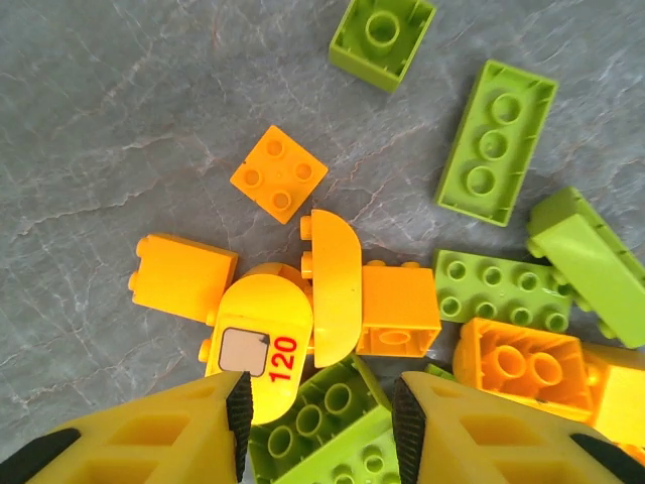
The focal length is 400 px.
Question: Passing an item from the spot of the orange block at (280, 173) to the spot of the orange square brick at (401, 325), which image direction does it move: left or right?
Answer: right

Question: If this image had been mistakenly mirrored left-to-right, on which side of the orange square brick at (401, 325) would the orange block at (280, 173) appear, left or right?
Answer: right

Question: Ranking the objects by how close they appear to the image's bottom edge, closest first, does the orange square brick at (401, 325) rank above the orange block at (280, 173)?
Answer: yes

